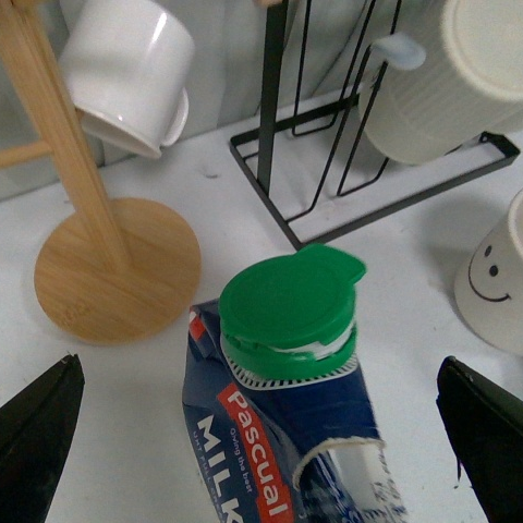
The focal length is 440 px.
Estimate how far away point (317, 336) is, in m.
0.087
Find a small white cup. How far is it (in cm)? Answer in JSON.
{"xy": [509, 283], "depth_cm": 25.5}
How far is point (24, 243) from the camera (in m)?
0.353
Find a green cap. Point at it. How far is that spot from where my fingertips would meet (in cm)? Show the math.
Where the fingertips would meet: pixel (251, 359), depth ≈ 10.2 cm
Green cap: pixel (291, 302), depth ≈ 9.4 cm
Forward = object depth - fingertip depth = 9.4 - 10.2 = -0.8 cm
Right of the fingertips ≈ 0.8 cm
Down from the fingertips ≈ -1.4 cm
Total distance = √(forward² + right² + down²) = √((-0.8)² + 0.8² + (-1.4)²) = 1.8 cm
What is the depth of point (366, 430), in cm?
8.2
